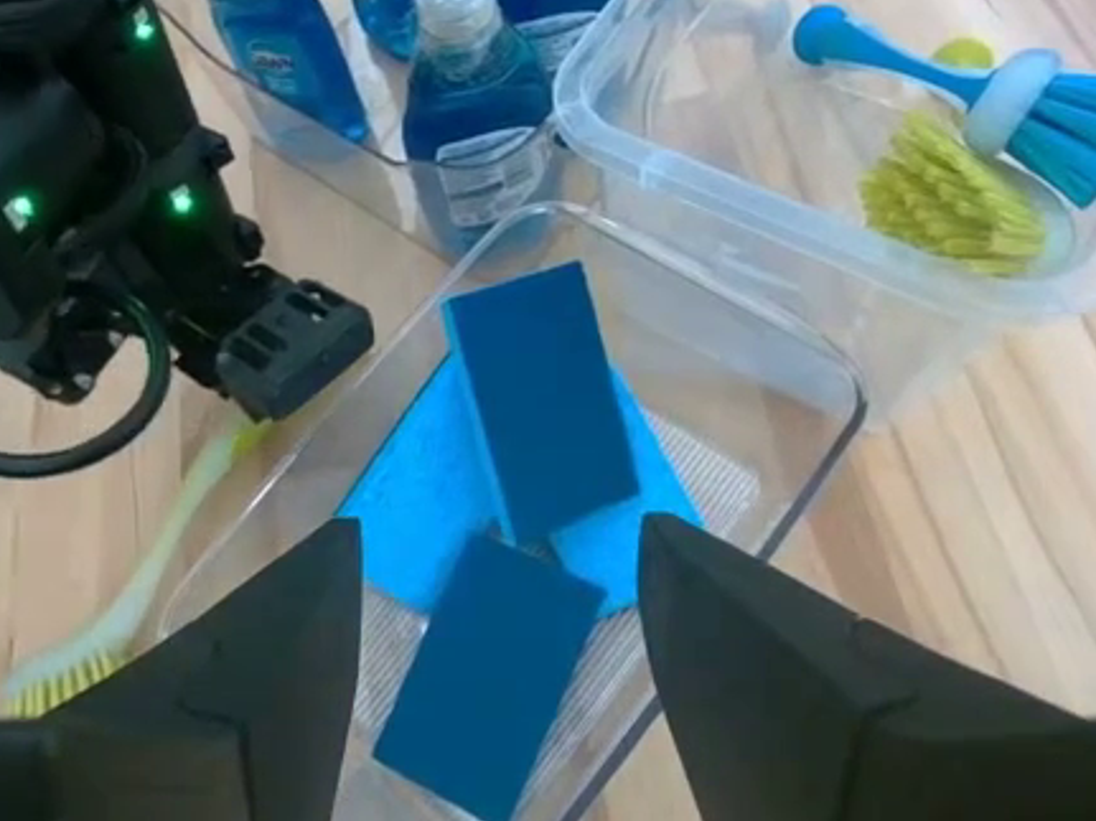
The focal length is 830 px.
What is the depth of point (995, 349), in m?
0.38
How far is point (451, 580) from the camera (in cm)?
35.8
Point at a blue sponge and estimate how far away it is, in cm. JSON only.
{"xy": [517, 611], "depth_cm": 34.7}
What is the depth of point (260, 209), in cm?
50.4
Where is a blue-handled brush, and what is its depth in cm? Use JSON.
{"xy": [1071, 123], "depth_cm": 23.8}
